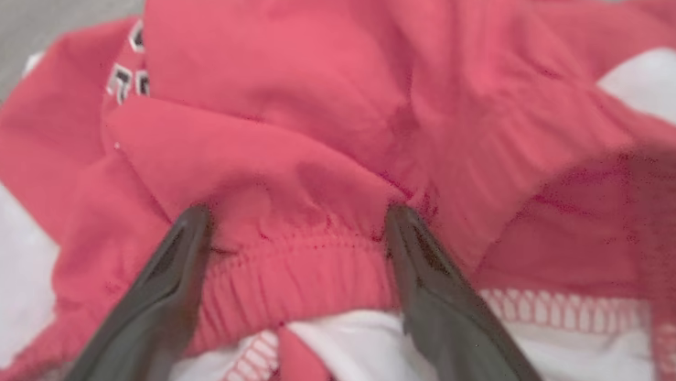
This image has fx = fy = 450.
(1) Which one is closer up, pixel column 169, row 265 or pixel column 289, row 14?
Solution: The nearer one is pixel column 169, row 265.
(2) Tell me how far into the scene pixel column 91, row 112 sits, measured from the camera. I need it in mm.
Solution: Approximately 121 mm.
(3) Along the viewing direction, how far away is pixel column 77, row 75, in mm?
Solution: That's 120 mm.
